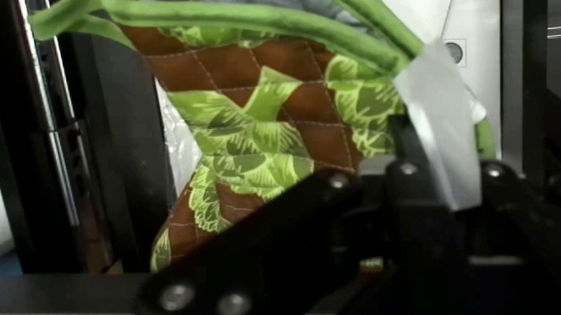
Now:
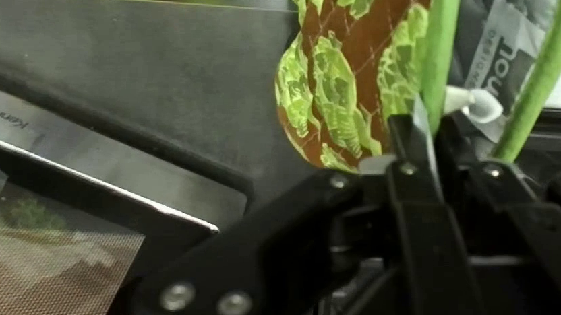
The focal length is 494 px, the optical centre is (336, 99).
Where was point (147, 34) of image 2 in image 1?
out of view
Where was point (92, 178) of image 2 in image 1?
out of view
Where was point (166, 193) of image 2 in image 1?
out of view
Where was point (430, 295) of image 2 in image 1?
on the gripper
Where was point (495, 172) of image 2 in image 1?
on the gripper
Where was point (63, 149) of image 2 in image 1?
out of view
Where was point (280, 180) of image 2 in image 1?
out of view
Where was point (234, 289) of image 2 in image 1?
on the gripper
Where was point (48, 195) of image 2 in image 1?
out of view
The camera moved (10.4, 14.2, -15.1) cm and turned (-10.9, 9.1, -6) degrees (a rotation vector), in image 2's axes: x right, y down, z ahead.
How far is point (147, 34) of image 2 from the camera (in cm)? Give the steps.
In image 1: out of view, so can't triangulate
Estimated depth ≈ 42.6 cm
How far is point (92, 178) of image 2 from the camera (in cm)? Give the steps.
In image 1: out of view, so can't triangulate
Estimated depth ≈ 39.7 cm
